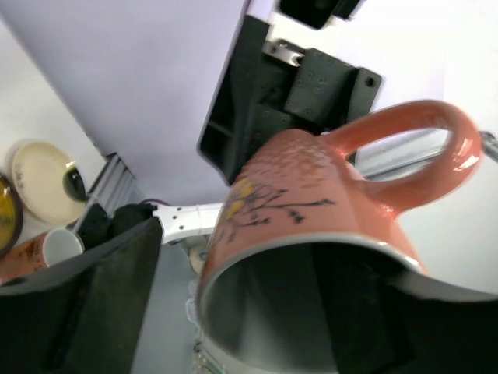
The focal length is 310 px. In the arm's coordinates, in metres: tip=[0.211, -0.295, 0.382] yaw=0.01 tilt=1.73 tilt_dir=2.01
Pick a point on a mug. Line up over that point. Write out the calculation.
Mug: pixel (298, 202)
Going straight down, the gripper lands: left of the image
Error right in the image: about -0.018 m, after correcting for the viewing angle (in raw pixels, the point is right of the landing spot)
Error up in the image: about -0.031 m
Image right, in the arm's axes = (cos(yaw), sin(yaw)) = (cos(0.01), sin(0.01)) = (1.000, 0.010)
Image up, in the arm's axes = (-sin(yaw), cos(yaw)) = (-0.010, 1.000)
Move = error right * image right + error up * image up = -0.018 * (1.000, 0.010) + (-0.031) * (-0.010, 1.000) = (-0.018, -0.031) m
New position = tip + move = (0.211, -0.295) + (-0.018, -0.031) = (0.193, -0.326) m
Distance to move = sqrt((-0.018)^2 + (-0.031)^2) = 0.036 m
Lined up before the move (within 0.02 m)? 0.036 >= 0.02, so no
